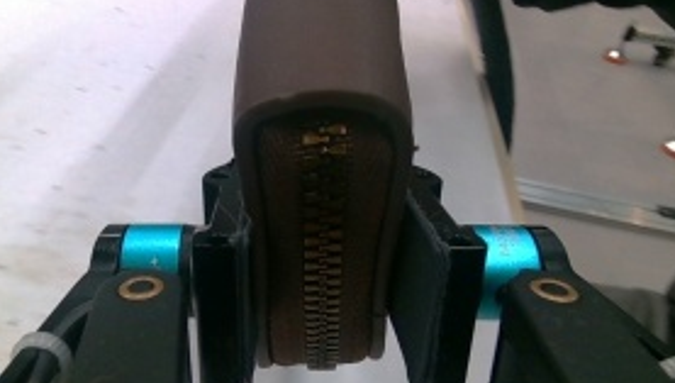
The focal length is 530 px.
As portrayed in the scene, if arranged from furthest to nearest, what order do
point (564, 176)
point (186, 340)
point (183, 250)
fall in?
1. point (564, 176)
2. point (183, 250)
3. point (186, 340)

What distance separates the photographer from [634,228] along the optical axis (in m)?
1.545

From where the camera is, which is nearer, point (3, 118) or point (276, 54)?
point (276, 54)

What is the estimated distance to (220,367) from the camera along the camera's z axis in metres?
0.082

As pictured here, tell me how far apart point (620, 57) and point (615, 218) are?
115.9 centimetres

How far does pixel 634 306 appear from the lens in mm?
351

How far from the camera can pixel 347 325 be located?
3.78 inches

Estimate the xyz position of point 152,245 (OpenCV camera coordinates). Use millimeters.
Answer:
(-31, 9, 84)

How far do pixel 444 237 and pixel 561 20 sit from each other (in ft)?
9.516

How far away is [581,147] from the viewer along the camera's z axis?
182.1cm

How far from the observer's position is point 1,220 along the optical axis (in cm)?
19.6

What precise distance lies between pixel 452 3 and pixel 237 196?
401 mm

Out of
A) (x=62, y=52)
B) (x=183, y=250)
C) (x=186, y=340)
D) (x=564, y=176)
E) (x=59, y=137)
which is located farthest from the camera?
(x=564, y=176)

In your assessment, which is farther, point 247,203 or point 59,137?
point 59,137

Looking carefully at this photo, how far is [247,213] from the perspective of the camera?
0.083 metres

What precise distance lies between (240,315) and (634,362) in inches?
2.01

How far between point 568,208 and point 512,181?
141.4 cm

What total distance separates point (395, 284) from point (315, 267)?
0.016 meters

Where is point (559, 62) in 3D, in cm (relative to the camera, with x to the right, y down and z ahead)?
(89.9, -53.1, 230.8)

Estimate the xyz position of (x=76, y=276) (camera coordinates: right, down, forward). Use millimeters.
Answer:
(-96, 31, 182)

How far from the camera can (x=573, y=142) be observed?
1.833 m

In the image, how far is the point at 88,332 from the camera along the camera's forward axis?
60 mm

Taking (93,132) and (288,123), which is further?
(93,132)
